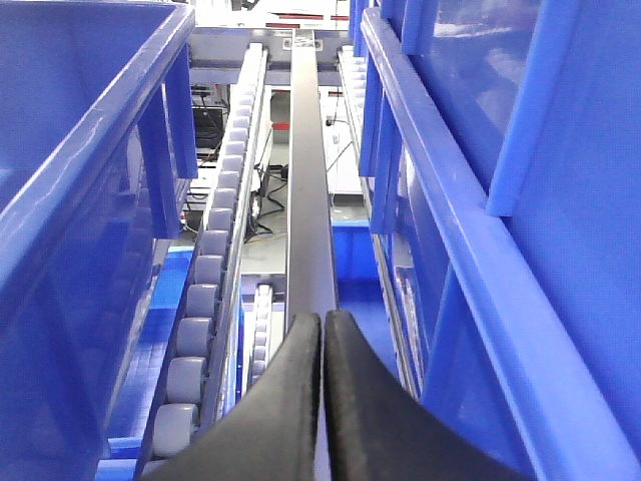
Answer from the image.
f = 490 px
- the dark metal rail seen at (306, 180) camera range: 509 mm
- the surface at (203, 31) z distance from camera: 917 mm
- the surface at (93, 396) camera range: 258 mm
